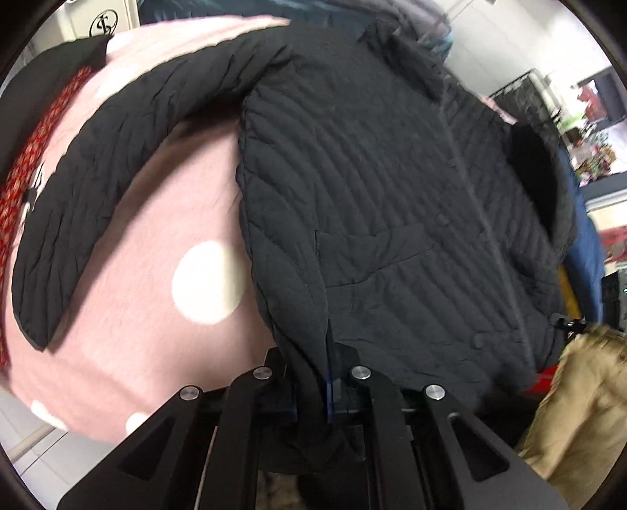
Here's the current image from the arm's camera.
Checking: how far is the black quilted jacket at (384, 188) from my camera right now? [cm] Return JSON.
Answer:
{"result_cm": 21.4}
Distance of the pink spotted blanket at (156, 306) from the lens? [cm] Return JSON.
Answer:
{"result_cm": 17.1}
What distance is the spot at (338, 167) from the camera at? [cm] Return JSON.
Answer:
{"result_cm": 20.0}
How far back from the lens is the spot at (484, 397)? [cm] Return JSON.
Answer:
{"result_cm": 16.5}
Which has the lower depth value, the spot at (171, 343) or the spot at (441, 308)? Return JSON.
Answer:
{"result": "spot at (171, 343)"}
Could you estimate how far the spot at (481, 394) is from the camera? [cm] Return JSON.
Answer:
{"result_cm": 16.8}
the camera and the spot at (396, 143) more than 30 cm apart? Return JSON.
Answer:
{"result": false}
